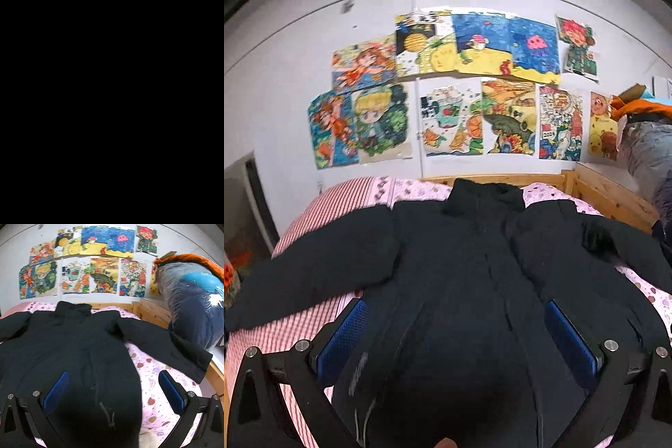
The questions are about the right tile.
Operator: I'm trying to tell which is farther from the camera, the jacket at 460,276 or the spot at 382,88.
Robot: The spot at 382,88
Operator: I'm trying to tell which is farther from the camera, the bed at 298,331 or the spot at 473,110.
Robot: The spot at 473,110
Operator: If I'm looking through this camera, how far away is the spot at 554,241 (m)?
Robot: ~0.431 metres
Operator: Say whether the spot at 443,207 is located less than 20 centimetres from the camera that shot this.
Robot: No
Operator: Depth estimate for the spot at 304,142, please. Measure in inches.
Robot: ~32.6 inches
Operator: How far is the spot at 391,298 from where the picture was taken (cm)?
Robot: ~31.3 centimetres
